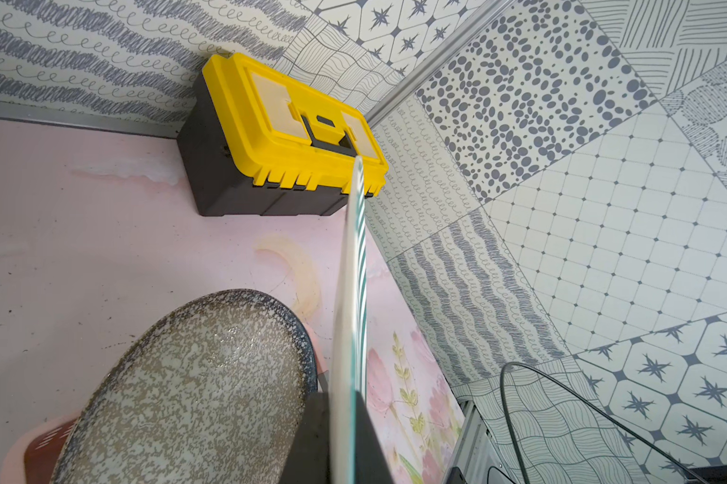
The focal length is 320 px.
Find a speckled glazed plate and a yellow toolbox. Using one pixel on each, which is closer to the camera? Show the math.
Speckled glazed plate: at (177, 446), depth ≈ 27.6 cm
Yellow toolbox: at (272, 141), depth ≈ 39.6 cm
Compare the depths: 27.6 < 39.6
Answer: speckled glazed plate
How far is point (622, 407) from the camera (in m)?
0.643
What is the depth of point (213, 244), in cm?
47.9
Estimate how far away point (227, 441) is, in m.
0.314
